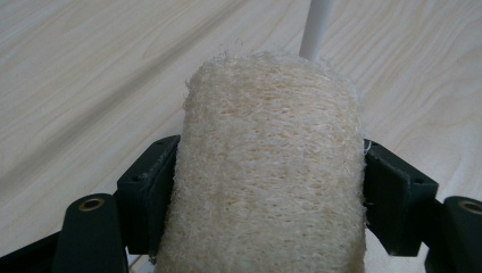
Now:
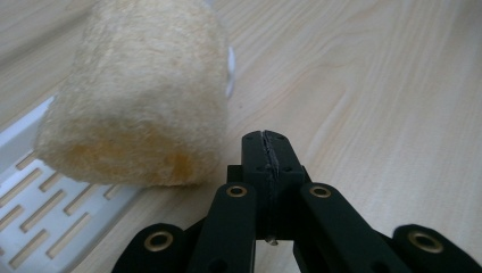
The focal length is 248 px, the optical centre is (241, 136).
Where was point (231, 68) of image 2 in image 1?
hidden
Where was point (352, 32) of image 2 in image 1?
[464, 78]
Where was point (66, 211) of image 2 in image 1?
out of view
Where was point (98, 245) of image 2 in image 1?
out of view
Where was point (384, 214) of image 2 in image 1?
out of view
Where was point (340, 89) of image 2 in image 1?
[454, 156]
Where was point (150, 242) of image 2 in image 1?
on the gripper
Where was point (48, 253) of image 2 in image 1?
out of view
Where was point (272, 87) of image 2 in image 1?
hidden
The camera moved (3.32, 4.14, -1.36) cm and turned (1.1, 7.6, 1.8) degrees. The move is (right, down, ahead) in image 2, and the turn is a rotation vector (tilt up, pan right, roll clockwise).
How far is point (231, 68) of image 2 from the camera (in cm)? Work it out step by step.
In image 1: hidden, so can't triangulate
Depth by eye ~ 14.8 cm
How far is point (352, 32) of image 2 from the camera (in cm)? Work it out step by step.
In image 1: (464, 78)
Lens distortion: small
Corrected for the turn = (464, 78) rotated by (-1.1, -7.6, -1.8) degrees = (408, 83)
Disparity in x = 408 - 352 = 56 px
Pixels from centre = 408 - 241 = 167 px
Depth = (focal length * move right - pixels from centre * move ahead) / disparity = (248 * 3.32 - 167 * (-1.36)) / 56 = (823.36 - (-227.12)) / 56 = 1050.48 / 56 = 18.8 cm
